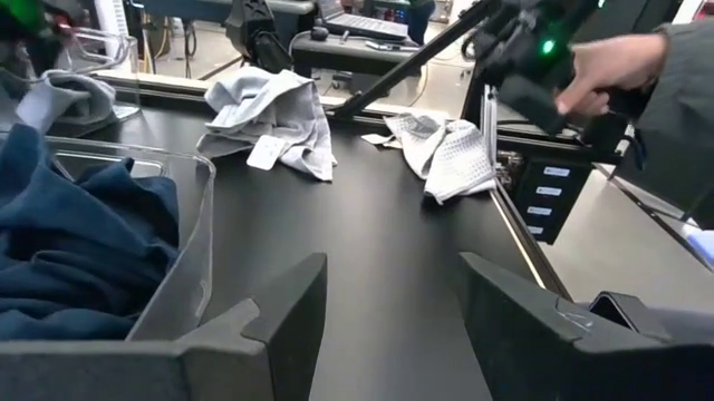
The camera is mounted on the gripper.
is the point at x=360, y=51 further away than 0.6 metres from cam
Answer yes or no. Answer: Yes
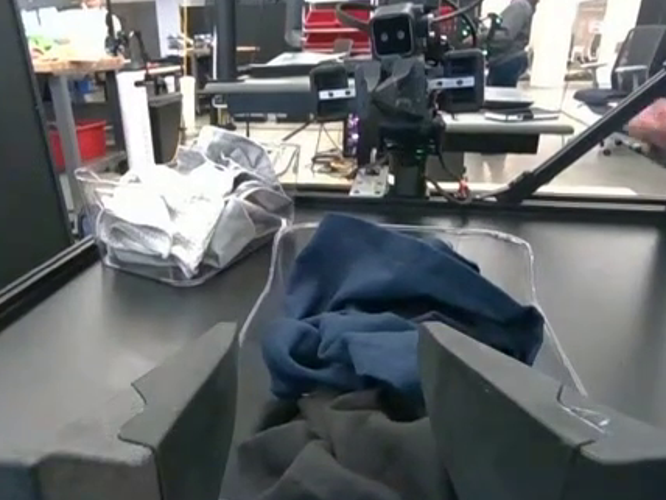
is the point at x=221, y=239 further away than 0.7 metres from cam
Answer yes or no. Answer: No
